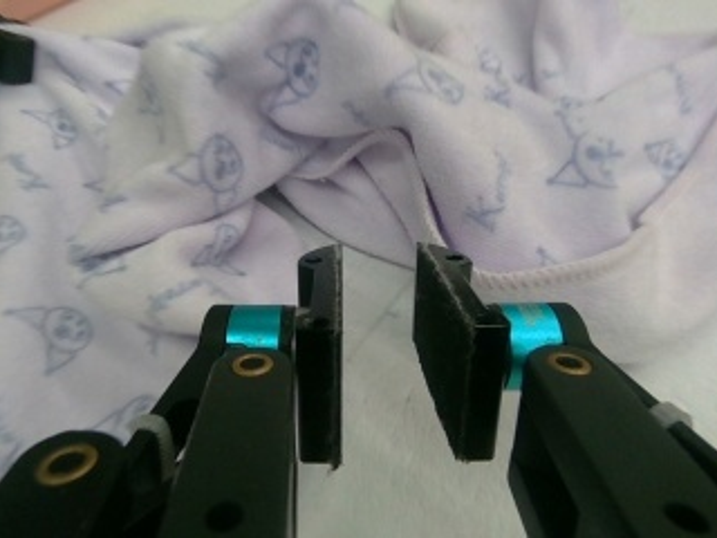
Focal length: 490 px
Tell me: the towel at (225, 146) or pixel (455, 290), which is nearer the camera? Pixel (455, 290)
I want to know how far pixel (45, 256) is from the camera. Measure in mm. Approximately 192 mm
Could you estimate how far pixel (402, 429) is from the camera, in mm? Approximately 153 mm
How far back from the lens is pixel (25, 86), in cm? Approximately 24.0 cm
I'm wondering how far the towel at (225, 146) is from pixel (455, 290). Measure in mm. Approximately 130 mm
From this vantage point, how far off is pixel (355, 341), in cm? Approximately 17.2 cm
